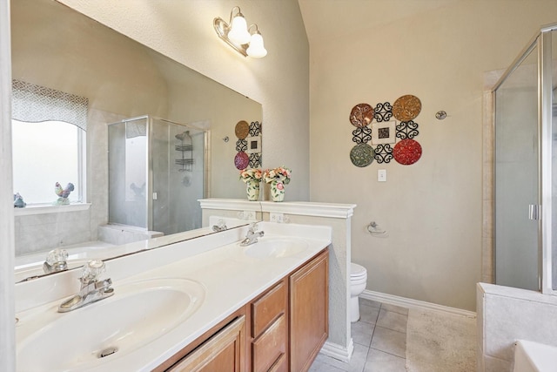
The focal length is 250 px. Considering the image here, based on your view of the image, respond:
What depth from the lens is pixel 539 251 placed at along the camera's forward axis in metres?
1.32

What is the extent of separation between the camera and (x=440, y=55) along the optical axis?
7.37 feet

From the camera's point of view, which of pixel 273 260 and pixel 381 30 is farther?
pixel 381 30

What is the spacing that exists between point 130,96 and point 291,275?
3.66 feet

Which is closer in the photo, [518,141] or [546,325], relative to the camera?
[546,325]

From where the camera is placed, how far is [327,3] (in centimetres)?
247

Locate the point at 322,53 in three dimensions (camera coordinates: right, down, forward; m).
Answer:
(0.48, -1.46, 2.77)

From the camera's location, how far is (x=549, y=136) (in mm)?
1294

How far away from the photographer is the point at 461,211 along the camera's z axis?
219 centimetres

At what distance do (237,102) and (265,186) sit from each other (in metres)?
0.68

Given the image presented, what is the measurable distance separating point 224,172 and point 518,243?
2131 millimetres

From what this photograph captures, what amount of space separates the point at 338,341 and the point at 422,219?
1.32 metres

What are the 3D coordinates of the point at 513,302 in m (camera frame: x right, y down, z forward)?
(1.15, 0.57, 1.23)

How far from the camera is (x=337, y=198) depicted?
2.70 m

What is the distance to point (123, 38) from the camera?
3.60 feet

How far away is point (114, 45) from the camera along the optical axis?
1062mm

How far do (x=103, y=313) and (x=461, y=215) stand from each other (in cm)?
256

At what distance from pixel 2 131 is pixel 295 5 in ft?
9.50

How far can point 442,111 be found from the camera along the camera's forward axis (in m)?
2.23

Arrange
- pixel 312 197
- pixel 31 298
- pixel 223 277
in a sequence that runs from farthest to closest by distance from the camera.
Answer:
pixel 312 197 → pixel 223 277 → pixel 31 298

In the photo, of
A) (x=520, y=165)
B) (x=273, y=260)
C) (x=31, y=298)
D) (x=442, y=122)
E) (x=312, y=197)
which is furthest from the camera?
(x=312, y=197)

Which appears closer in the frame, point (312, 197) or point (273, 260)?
point (273, 260)

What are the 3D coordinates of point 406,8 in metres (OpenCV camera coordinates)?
(1.18, -1.63, 2.31)
